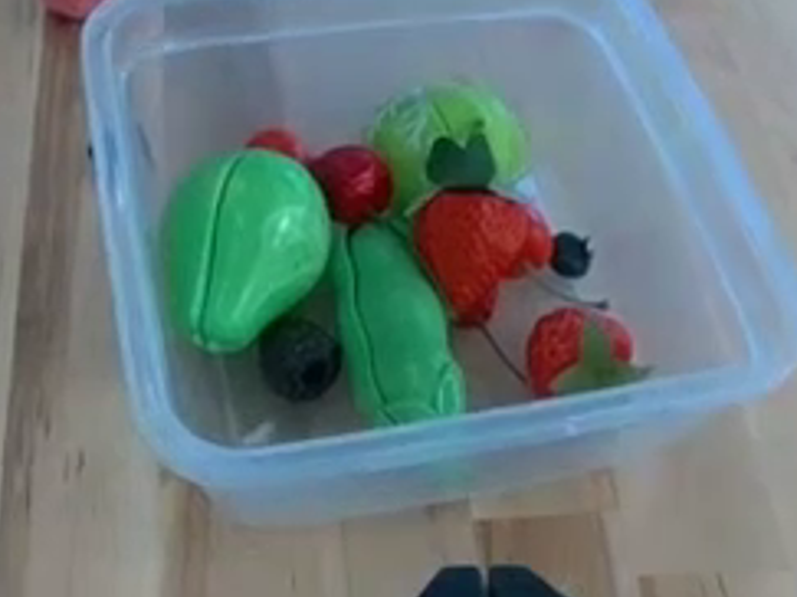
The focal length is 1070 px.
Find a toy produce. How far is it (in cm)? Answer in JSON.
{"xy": [247, 227], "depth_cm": 30.2}
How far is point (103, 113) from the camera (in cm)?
29.5
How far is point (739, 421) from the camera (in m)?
0.334
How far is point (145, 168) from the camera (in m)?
0.314
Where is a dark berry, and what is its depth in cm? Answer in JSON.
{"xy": [296, 349], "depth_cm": 31.5}
